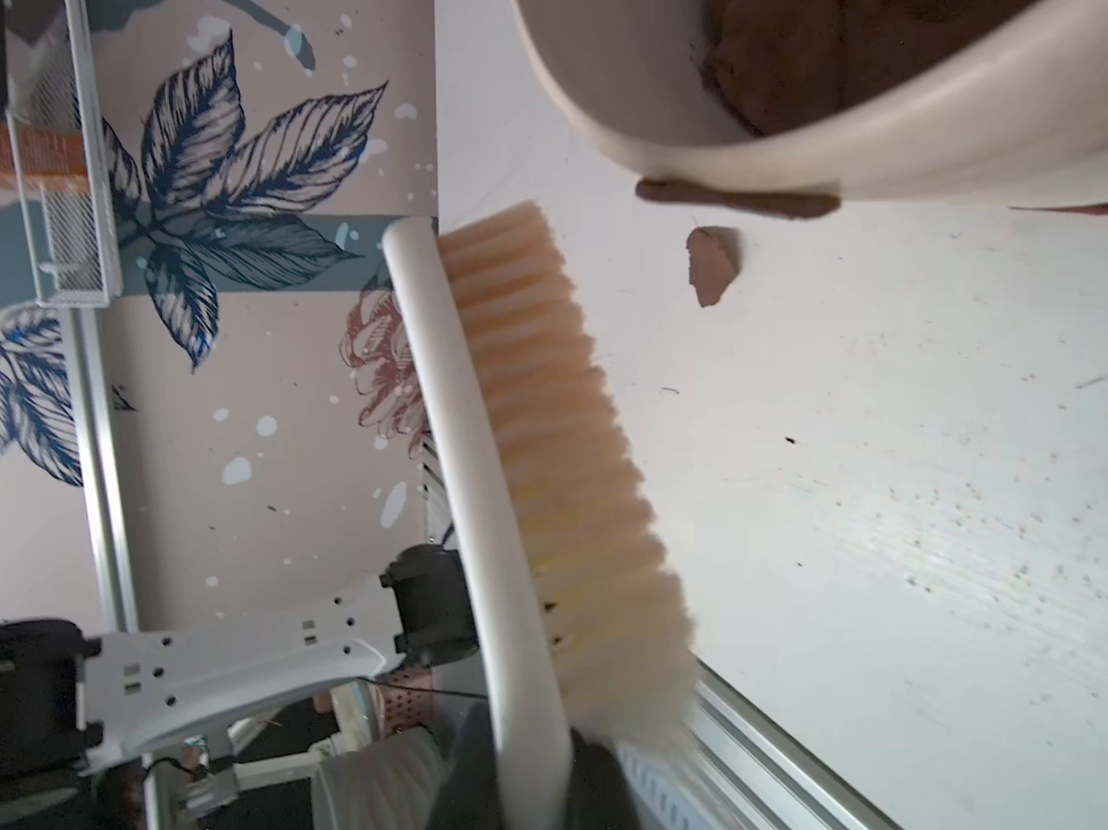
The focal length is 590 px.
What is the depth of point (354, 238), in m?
0.715
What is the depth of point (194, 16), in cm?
59.0
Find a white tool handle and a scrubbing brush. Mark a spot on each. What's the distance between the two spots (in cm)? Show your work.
White tool handle: at (524, 699), depth ≈ 7.5 cm
Scrubbing brush: at (565, 662), depth ≈ 8.3 cm
Offset in the image plane ≈ 0.6 cm
Depth offset = 8.3 - 7.5 = 0.8 cm
Distance = √(offset in the image plane² + depth offset²) = √(0.6² + 0.8²) = 1.0 cm
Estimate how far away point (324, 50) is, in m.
0.652
